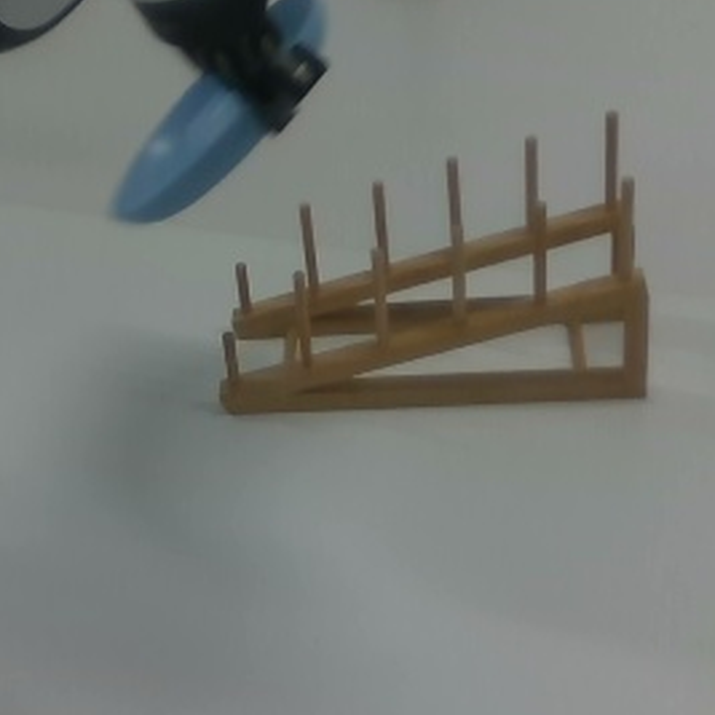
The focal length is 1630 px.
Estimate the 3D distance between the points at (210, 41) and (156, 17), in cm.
3.2
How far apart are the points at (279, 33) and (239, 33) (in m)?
0.028
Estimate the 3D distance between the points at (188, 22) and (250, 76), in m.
0.089
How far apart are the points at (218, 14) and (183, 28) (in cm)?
2.0
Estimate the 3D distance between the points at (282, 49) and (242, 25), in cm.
3.4
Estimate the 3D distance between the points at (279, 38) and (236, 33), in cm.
3.2
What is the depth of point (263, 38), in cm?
88.1
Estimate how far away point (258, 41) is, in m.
0.876
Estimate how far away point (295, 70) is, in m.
0.885
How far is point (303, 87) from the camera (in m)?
0.885
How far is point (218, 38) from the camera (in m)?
0.862
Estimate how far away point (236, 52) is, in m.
0.896
